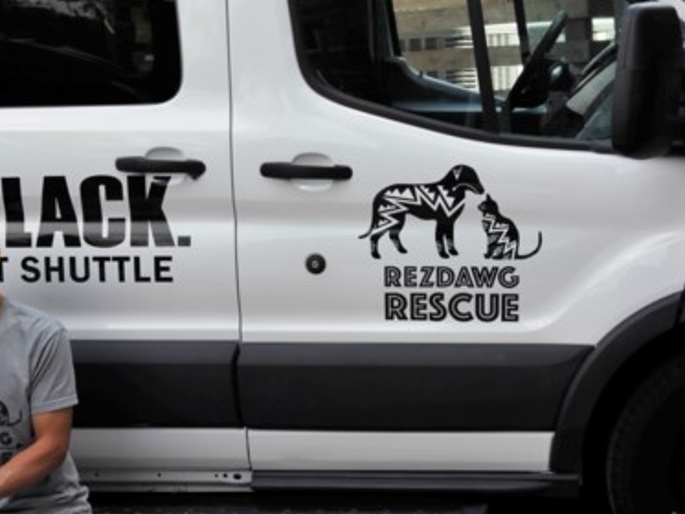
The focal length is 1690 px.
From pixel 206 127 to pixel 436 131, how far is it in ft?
2.10

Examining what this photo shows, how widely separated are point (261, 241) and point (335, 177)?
0.28 meters

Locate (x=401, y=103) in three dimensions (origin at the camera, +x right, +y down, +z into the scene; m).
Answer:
(0.16, -0.42, 4.71)

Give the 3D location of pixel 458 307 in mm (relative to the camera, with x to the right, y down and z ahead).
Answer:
(320, 141, 4717)

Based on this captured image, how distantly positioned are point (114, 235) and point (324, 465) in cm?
89

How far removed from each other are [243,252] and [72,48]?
767 mm

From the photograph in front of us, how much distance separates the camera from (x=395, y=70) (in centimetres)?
472

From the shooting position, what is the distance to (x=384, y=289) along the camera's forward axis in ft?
15.5

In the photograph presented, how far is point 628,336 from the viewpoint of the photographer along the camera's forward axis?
4644mm

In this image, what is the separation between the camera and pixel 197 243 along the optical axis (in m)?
4.76

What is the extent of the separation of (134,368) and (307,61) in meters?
1.00

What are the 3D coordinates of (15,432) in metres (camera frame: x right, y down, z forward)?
(-0.90, 0.48, 4.57)

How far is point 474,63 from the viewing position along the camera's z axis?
466 cm

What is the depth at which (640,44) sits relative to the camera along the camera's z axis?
14.4ft

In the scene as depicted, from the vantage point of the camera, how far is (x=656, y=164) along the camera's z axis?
15.1ft

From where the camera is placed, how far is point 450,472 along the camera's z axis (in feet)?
15.8

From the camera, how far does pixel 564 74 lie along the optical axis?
467 centimetres
